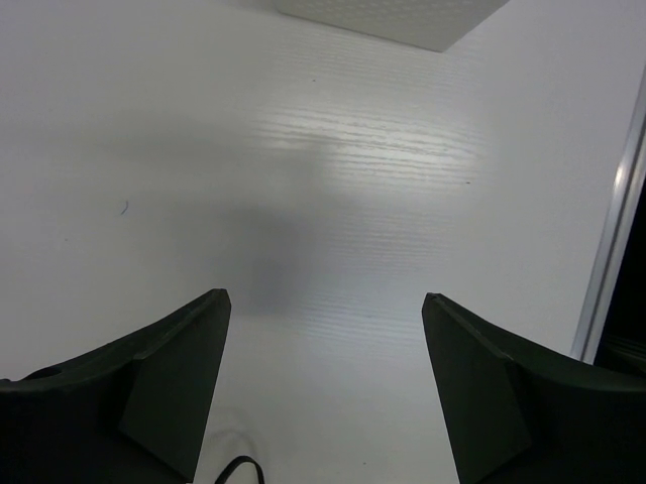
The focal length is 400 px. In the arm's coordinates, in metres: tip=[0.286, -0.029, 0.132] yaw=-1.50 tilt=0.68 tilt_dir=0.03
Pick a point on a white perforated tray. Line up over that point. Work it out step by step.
White perforated tray: pixel (429, 24)
Where the gripper would land: (317, 239)
Offset right in the image ~ 0.066 m
Offset up in the image ~ 0.134 m
Image right, in the arm's axes = (cos(yaw), sin(yaw)) = (cos(-1.50), sin(-1.50)) = (0.071, -0.997)
Image up, in the arm's axes = (-sin(yaw), cos(yaw)) = (0.997, 0.071)
Move = offset right * image right + offset up * image up = 0.066 * (0.071, -0.997) + 0.134 * (0.997, 0.071) = (0.138, -0.056) m
Target = tip + move = (0.286, -0.029) + (0.138, -0.056) = (0.424, -0.085) m
Length of the move = sqrt(0.138**2 + (-0.056)**2) = 0.149 m
Lined up before the move (within 0.02 m)? 0.149 >= 0.02, so no
